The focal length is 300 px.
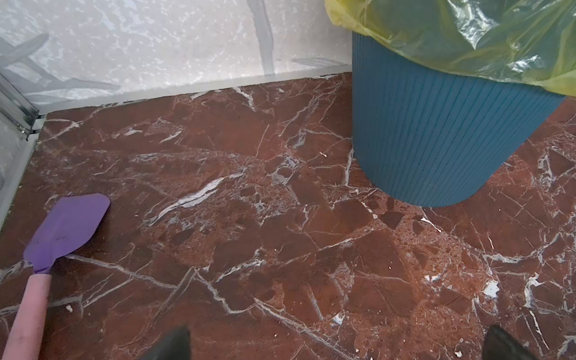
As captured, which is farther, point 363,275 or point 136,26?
point 136,26

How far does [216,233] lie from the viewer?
0.382m

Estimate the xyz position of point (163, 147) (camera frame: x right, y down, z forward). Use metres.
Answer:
(-0.170, -0.043, 0.462)

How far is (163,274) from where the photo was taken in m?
0.365

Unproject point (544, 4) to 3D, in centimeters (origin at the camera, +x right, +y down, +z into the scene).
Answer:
(12.8, -8.2, 13.0)

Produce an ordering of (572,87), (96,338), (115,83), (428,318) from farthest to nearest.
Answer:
(115,83), (96,338), (428,318), (572,87)

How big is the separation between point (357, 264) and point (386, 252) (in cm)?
3.7

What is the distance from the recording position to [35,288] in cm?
34.5

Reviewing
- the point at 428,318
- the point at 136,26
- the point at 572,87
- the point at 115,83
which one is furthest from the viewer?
the point at 115,83

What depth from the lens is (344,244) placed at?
354 millimetres

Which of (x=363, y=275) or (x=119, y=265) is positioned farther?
(x=119, y=265)

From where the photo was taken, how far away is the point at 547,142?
392mm

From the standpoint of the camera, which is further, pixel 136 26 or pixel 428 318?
pixel 136 26

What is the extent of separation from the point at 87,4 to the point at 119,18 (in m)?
0.035

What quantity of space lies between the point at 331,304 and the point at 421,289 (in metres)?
0.099

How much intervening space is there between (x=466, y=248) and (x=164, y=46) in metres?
0.509

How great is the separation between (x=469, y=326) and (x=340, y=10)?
31.5 cm

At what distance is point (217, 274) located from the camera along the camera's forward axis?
356 mm

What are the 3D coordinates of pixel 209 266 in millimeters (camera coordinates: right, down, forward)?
(-85, 91, 362)

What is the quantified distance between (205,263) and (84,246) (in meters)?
0.146

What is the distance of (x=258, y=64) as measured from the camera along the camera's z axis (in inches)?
21.15

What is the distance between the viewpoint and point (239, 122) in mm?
473

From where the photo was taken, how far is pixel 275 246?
364 mm
